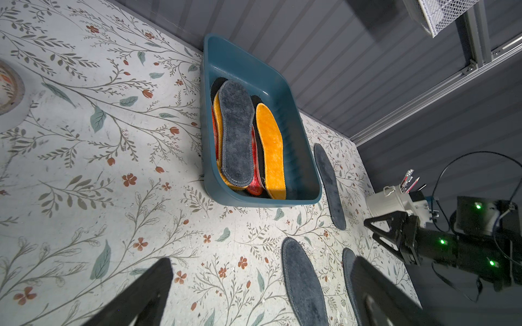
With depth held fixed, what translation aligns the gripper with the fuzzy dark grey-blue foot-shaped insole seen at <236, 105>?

Left 1.9 inches, up 0.7 inches

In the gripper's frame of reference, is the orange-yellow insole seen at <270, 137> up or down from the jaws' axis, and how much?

Down 2.0 inches

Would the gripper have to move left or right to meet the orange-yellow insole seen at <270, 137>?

Right

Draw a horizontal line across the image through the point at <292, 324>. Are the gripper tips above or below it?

Above

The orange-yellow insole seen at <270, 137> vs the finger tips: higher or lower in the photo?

Higher

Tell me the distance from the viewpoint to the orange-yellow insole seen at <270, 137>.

Roughly 16.2 inches

